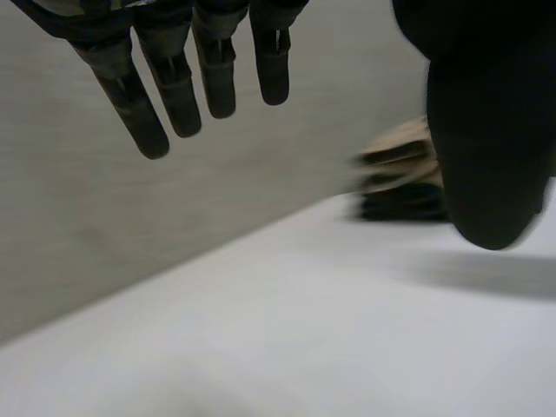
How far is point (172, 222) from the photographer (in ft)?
2.14

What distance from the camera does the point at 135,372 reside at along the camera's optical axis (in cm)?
31.5

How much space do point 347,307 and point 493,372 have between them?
0.14 metres

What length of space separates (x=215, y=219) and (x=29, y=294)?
0.34 meters

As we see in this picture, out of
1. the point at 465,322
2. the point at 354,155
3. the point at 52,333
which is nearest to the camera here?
the point at 465,322

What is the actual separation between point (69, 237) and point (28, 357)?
188 mm

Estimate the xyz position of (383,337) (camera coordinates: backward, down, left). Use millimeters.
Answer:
(-281, 104, -87)

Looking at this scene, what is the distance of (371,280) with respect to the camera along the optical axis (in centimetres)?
38.6

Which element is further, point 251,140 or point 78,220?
point 251,140

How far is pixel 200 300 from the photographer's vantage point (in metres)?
0.45

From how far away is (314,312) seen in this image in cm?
34.6

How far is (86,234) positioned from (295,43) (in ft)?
2.21

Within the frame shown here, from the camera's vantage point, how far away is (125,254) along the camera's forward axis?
594 mm

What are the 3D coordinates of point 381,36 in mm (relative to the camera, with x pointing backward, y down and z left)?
(-1147, -591, -348)

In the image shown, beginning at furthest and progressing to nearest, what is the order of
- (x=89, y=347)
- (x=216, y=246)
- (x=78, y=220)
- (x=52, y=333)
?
1. (x=216, y=246)
2. (x=78, y=220)
3. (x=52, y=333)
4. (x=89, y=347)

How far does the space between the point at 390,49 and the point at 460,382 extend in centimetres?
120.7

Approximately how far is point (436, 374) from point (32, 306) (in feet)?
1.80

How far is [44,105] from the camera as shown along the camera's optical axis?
515 millimetres

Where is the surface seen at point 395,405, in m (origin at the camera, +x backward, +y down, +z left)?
(-0.213, 0.122, -0.074)

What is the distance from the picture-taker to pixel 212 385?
0.27m

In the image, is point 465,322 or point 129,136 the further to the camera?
point 129,136

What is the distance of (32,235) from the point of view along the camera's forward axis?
505 mm

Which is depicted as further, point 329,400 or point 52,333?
point 52,333
